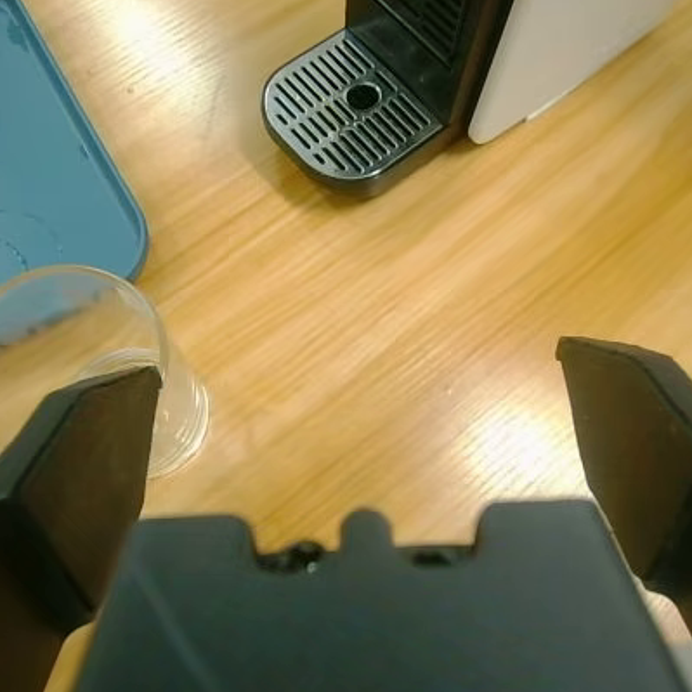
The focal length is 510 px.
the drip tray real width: 8.6 centimetres
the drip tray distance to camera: 27.6 centimetres
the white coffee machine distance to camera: 24.0 centimetres
